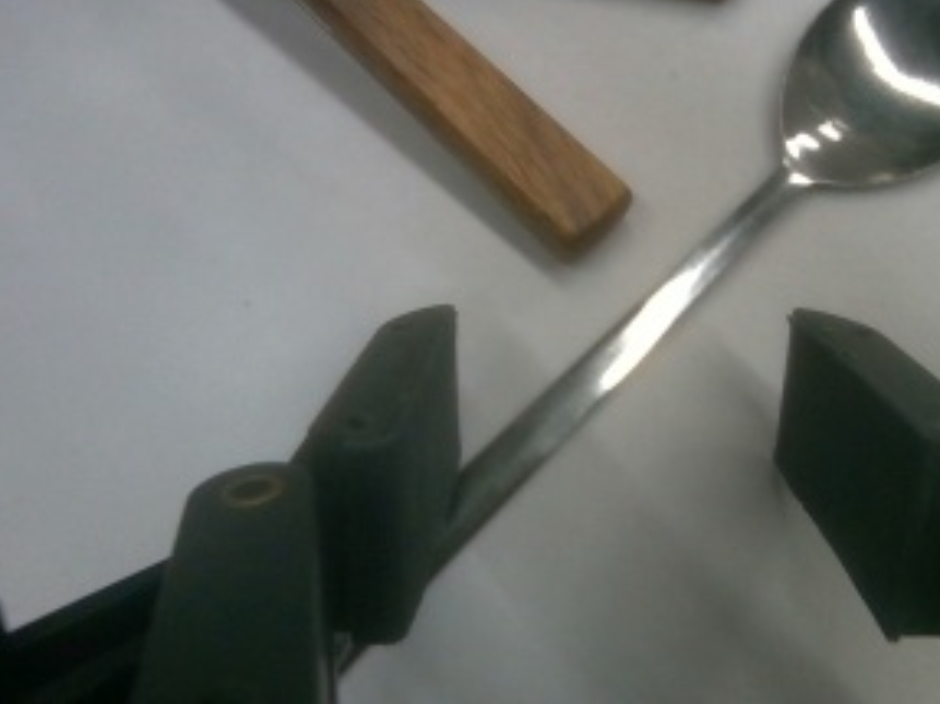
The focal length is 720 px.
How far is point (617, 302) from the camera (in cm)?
11.8
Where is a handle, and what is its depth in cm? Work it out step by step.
Position in the image: (545, 171)
Edges: (398, 93), (455, 35)
Size in the image = sqrt((455 - 398)^2 + (93 - 35)^2) = 81 px
True size ≈ 1.4 cm
Distance from the camera = focal length * true size / size in the image = 720 * 1.4 / 81 = 12.4 cm
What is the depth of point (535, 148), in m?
0.115
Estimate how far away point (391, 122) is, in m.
0.129
